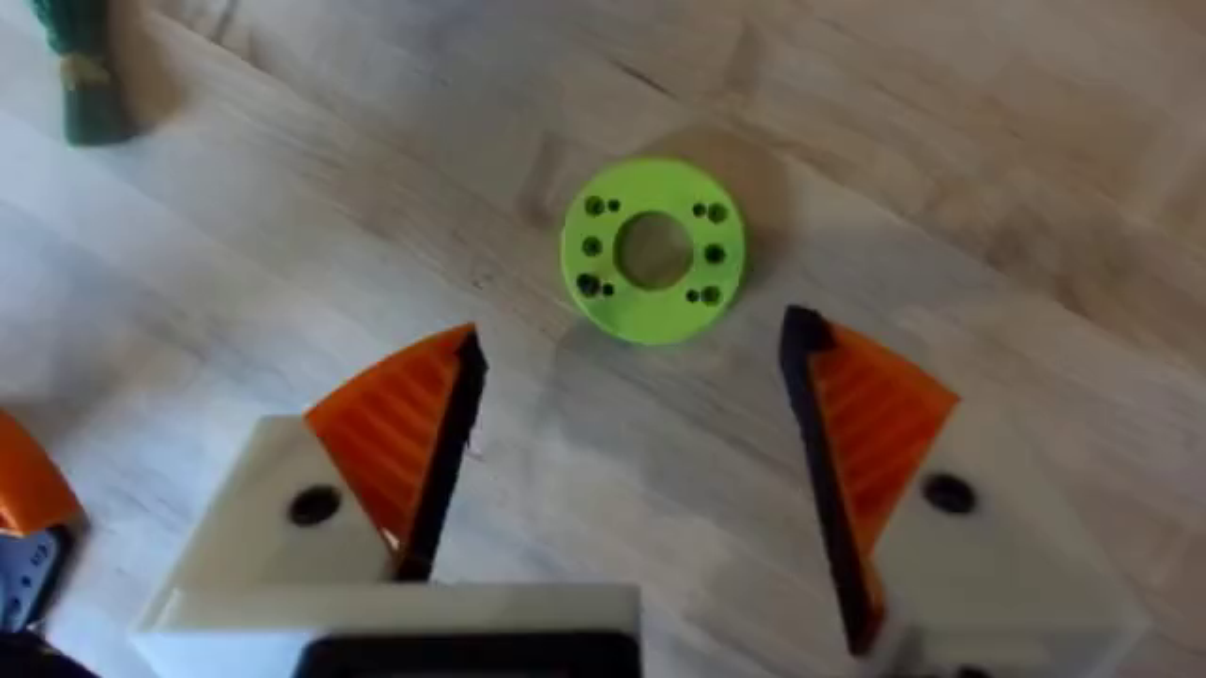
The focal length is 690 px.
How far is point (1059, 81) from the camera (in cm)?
31.3
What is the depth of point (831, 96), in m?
0.326
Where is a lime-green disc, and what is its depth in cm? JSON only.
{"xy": [654, 249], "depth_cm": 33.4}
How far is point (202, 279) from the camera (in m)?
0.374
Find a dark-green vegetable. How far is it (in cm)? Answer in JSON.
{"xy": [81, 78], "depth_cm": 35.6}
